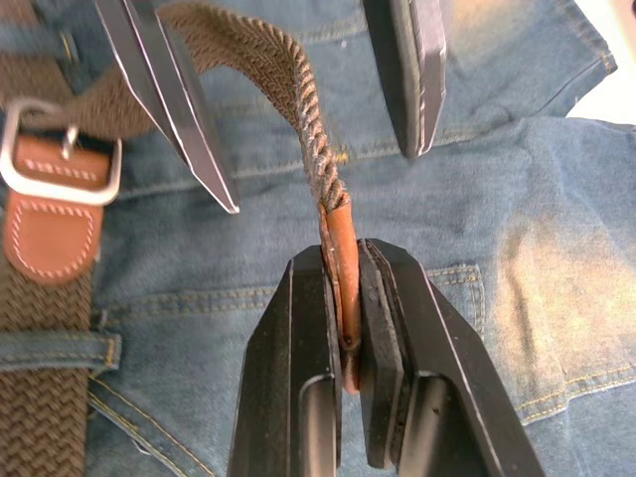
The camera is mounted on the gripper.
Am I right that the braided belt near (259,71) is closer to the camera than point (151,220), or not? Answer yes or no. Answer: yes
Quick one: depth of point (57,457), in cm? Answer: 13.0 cm
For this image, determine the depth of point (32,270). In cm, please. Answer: 14.5 cm
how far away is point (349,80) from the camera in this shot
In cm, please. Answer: 25.0 cm
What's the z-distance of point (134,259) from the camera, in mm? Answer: 173 mm
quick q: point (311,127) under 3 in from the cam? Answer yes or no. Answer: no
